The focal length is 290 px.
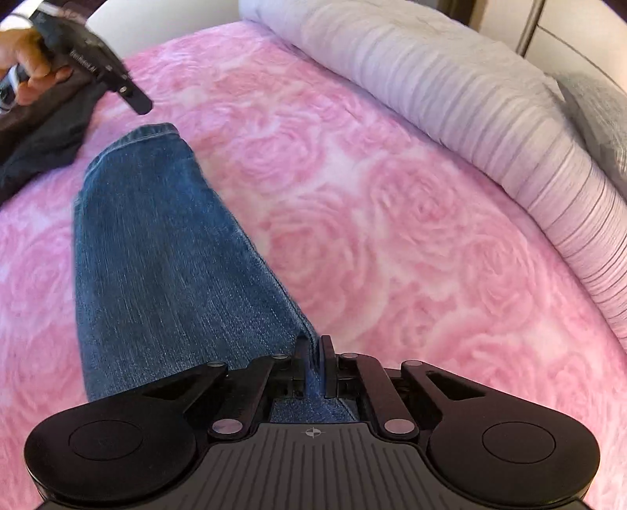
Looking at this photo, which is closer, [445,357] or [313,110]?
[445,357]

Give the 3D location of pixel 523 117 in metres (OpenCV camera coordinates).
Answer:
(0.215, -0.161, 0.215)

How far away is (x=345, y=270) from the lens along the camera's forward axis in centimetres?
22.8

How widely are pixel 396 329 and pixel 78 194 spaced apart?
34.7 centimetres

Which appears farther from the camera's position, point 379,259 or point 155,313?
point 379,259

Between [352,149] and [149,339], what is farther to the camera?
[352,149]

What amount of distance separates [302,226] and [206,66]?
0.405m

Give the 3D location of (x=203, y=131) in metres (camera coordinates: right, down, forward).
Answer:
(-0.138, -0.169, 0.304)

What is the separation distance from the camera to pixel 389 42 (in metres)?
0.286

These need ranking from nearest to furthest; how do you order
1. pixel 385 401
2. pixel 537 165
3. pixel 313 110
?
pixel 385 401, pixel 537 165, pixel 313 110

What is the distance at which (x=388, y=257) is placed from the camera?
0.236m

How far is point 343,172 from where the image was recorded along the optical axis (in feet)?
0.918

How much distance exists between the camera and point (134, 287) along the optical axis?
0.168m

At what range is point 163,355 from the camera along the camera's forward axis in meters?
0.149

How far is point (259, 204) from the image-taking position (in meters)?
0.255

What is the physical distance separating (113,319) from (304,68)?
0.451 meters

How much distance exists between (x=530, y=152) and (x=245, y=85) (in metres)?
0.388

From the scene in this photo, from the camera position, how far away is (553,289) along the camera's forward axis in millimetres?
232

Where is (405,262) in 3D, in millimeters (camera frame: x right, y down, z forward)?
(72, -7, 235)

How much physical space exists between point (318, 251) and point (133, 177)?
0.581 ft

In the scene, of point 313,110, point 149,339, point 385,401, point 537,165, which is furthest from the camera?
point 313,110

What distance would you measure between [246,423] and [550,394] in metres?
0.270

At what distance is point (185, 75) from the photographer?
378mm
